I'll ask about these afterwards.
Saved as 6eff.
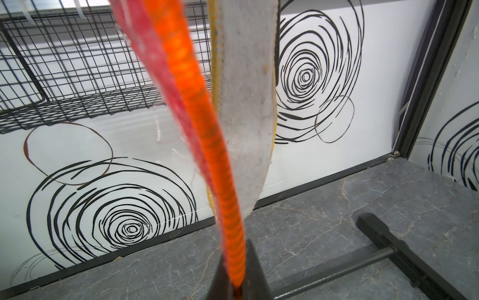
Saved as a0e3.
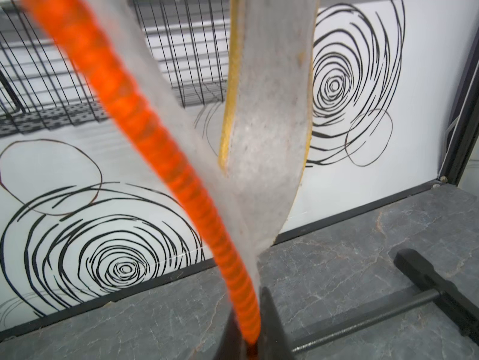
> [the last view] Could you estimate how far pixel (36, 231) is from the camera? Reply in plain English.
It's about 339 millimetres away.
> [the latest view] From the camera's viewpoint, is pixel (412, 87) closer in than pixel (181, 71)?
Nope.
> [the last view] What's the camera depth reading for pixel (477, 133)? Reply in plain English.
Pixel (477, 133) sits about 405 millimetres away.
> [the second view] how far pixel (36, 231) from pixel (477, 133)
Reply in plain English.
Estimated: 863 millimetres.
